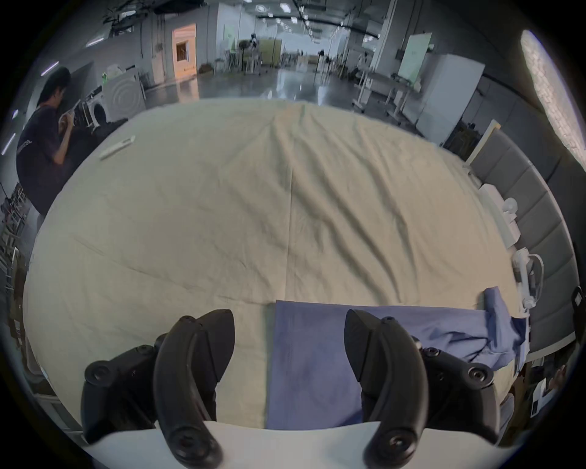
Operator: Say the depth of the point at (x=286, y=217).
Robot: 242 mm
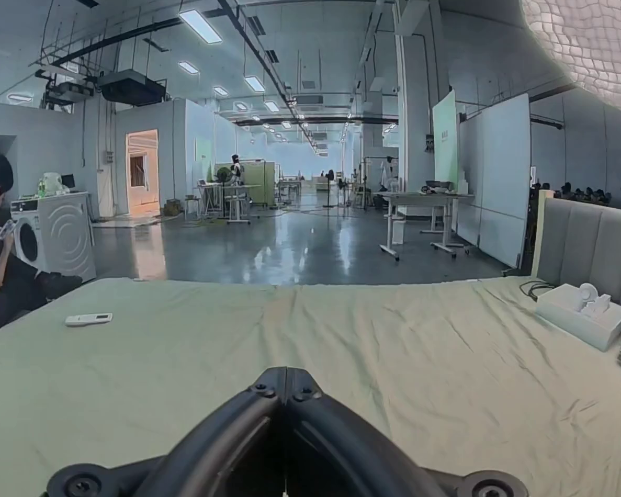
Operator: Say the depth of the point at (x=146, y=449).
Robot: 348 mm
